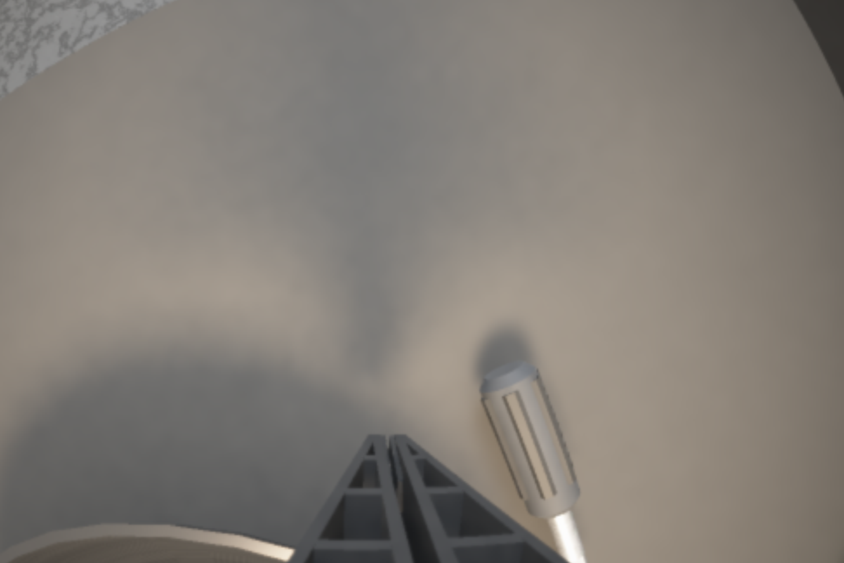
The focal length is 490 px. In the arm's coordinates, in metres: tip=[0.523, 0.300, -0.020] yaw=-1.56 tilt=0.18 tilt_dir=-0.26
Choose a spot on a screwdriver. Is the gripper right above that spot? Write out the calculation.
Screwdriver: pixel (535, 450)
Where the gripper would land: (375, 426)
Gap right in the image: about 0.046 m
Gap up in the image: about -0.005 m
Image right, in the arm's axes = (cos(yaw), sin(yaw)) = (cos(-1.56), sin(-1.56)) = (0.011, -1.000)
Image up, in the arm's axes = (-sin(yaw), cos(yaw)) = (1.000, 0.011)
Move = gap right * image right + gap up * image up = 0.046 * (0.011, -1.000) + (-0.005) * (1.000, 0.011) = (-0.004, -0.046) m
New position = tip + move = (0.523, 0.300) + (-0.004, -0.046) = (0.519, 0.254) m
Length of the move = sqrt((-0.004)^2 + (-0.046)^2) = 0.046 m
Lined up (within 0.02 m)? 0.046 >= 0.02, so no
